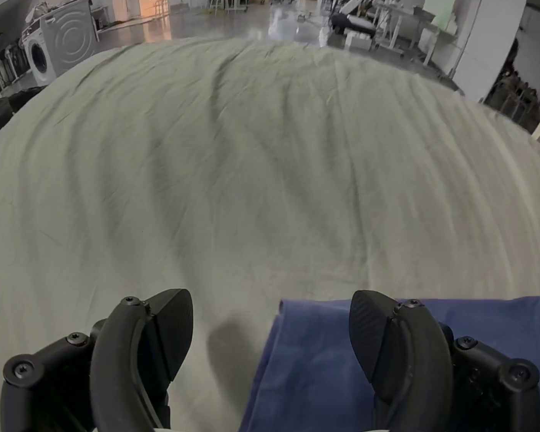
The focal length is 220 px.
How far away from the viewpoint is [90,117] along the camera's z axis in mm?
238

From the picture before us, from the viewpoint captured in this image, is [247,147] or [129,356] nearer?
[129,356]

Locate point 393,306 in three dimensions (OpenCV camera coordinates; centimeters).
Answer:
(5.4, 4.1, 8.3)

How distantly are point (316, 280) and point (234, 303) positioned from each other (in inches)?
2.26

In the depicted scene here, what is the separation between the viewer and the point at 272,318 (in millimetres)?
131

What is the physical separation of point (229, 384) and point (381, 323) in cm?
9.5

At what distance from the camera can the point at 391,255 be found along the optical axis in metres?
0.16

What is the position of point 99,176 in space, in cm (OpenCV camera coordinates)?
(-17.7, -3.6, 18.0)

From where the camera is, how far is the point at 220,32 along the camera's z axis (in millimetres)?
2227

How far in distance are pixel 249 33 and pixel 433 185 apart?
10.262 ft

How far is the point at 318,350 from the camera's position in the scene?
12.1cm

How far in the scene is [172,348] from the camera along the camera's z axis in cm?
8.4

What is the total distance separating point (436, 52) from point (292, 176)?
13.903ft

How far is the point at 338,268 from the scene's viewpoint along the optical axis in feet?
0.50

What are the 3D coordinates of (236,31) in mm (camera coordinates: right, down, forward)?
(-487, -2543, 2280)

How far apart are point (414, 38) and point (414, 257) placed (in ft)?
16.41

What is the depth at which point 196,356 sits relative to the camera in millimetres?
115

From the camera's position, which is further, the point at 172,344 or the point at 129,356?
the point at 172,344

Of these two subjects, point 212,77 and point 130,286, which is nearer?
point 130,286

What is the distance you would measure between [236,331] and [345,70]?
474 millimetres

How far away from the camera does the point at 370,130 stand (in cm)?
24.8

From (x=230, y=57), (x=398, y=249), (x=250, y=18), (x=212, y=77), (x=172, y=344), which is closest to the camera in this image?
(x=172, y=344)

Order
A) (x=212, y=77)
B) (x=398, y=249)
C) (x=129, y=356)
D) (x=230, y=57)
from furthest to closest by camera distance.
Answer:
(x=230, y=57), (x=212, y=77), (x=398, y=249), (x=129, y=356)
